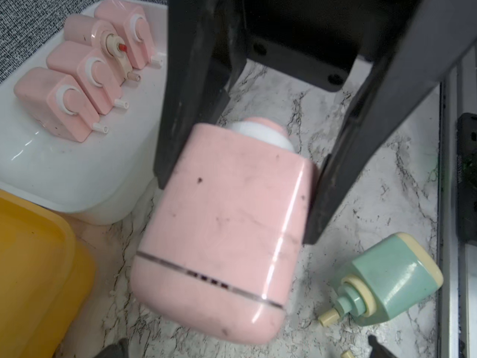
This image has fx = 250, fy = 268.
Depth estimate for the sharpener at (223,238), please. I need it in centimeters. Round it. 8 centimeters
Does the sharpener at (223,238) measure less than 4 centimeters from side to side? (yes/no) No
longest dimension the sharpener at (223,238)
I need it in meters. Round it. 0.08 meters
